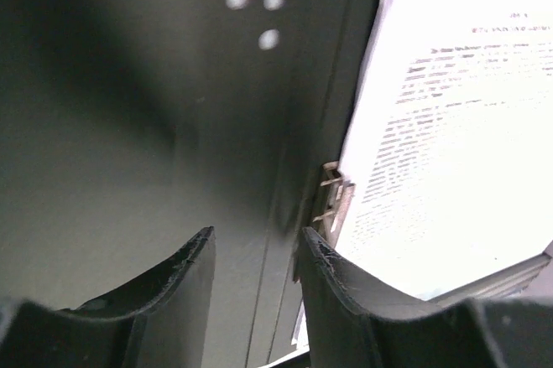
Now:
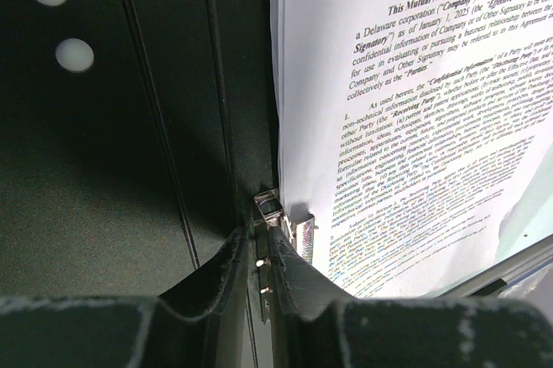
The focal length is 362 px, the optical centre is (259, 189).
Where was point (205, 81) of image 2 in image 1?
[326, 85]
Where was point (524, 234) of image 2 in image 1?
[495, 257]
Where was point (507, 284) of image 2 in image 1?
hidden
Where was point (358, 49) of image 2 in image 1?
[408, 79]
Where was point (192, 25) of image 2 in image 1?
[331, 52]
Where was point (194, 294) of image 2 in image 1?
on the gripper
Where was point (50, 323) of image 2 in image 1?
on the gripper
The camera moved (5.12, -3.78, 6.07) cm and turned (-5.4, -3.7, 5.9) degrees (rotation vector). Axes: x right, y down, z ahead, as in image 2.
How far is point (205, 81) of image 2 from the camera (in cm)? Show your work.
Match in image 1: (326, 85)
Lens distortion: small
Without the rotation = (326, 85) rotated by (5.4, 3.7, -5.9) degrees = (340, 37)
Shift in x = 340 - 205 = 135 px
Pixels from centre = 340 - 259 = 81 px
Depth = (focal length × move right - pixels from centre × move ahead) / shift = (362 × 5.12 - 81 × 6.07) / 135 = (1853.44 - 491.67) / 135 = 1361.77 / 135 = 10.1 cm
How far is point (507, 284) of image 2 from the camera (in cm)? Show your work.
Match in image 1: hidden, so can't triangulate
Depth by eye ≈ 47.5 cm
